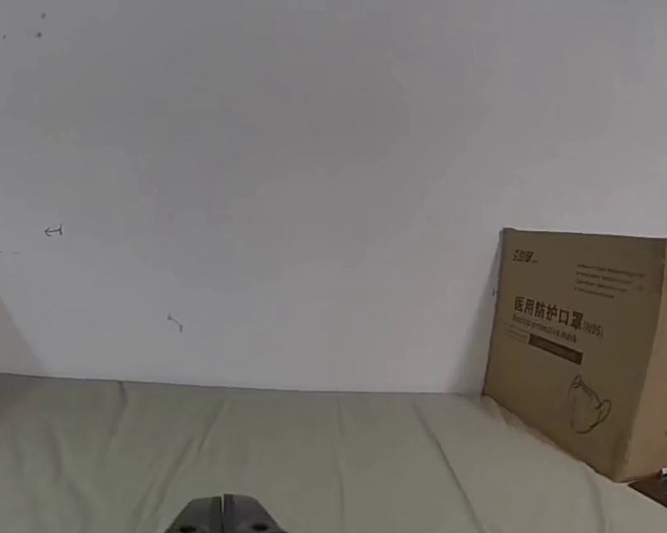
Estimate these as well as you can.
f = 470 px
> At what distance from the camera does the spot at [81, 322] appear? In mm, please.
It's roughly 1085 mm from the lens.
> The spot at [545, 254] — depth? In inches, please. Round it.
47 in from the camera.
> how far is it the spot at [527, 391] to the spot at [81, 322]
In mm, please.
Roughly 1191 mm in a straight line.
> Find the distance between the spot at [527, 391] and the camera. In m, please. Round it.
1.19 m or so.
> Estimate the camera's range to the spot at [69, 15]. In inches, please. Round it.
40 in.
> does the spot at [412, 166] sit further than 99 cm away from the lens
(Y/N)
Y
